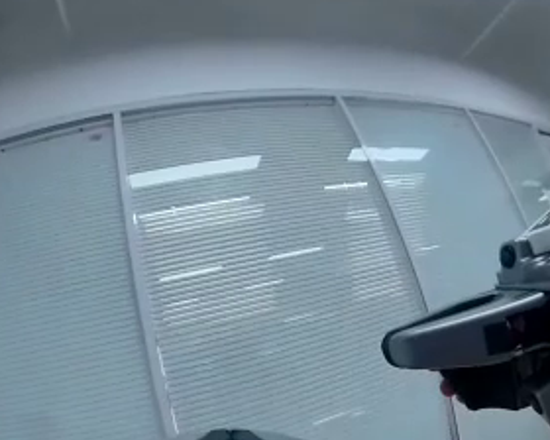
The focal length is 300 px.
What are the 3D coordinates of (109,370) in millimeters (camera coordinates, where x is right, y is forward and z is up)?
(-519, 752, -460)

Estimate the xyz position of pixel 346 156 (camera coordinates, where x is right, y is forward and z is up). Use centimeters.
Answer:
(33.0, 139.7, 29.7)

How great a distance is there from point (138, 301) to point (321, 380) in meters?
0.682

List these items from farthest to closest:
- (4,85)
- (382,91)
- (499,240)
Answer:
1. (382,91)
2. (499,240)
3. (4,85)

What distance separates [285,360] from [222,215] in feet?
1.876

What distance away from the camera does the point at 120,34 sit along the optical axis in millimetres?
1424

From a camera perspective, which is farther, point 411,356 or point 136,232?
point 136,232

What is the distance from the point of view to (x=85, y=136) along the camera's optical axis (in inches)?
44.00

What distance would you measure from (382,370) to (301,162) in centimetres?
90.1

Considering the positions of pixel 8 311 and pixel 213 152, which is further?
pixel 213 152

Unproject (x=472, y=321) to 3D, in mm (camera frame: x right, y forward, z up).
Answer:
(121, 159, -55)

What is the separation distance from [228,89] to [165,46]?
0.455m

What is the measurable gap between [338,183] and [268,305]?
2.058 feet

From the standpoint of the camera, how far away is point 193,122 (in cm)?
126.9

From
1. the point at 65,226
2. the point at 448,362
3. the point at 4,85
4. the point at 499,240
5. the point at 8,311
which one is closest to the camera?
the point at 448,362

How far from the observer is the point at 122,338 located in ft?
2.659

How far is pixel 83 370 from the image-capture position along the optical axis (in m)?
0.727

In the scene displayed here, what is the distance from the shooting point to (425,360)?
0.544ft

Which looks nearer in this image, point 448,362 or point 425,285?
point 448,362

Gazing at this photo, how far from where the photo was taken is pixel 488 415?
1.017 metres

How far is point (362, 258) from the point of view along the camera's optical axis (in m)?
1.175

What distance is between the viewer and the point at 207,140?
1241 millimetres

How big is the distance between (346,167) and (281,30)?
1.020 metres
